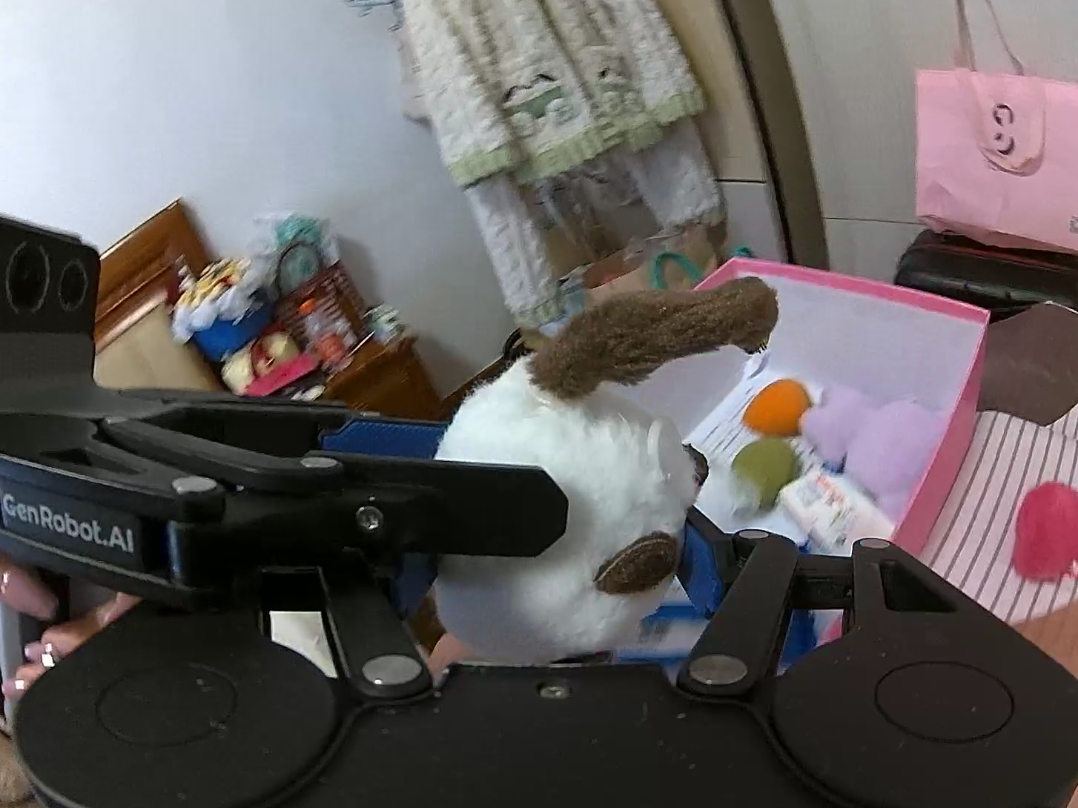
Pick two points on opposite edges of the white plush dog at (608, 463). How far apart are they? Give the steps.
Real span ~ 5.6 cm
Endpoints: (463, 404), (694, 498)
Span in pixels = sqrt((694 - 463)**2 + (498 - 404)**2) = 249 px
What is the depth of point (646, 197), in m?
1.247
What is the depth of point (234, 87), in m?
1.091
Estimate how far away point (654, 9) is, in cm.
91.5
